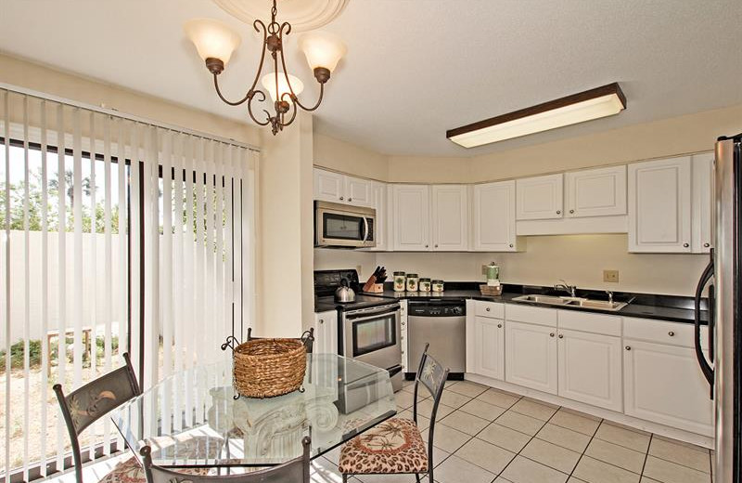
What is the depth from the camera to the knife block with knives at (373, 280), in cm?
407.4
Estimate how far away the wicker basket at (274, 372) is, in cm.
158.9
